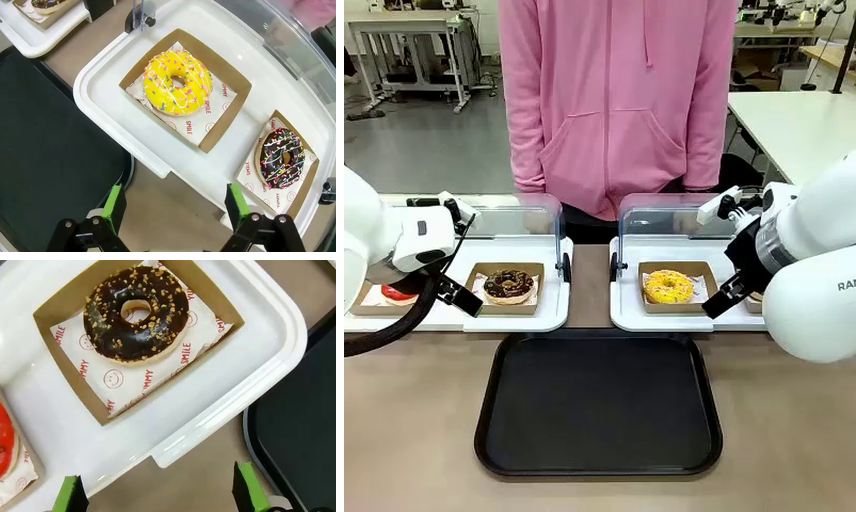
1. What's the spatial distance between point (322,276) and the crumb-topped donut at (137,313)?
208 mm.
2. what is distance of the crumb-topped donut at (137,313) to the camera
239 mm.
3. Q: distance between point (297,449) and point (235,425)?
66 mm.
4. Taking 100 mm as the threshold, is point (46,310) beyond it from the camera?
Yes.
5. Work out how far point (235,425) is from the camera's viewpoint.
241 mm.
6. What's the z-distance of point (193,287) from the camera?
248 mm.
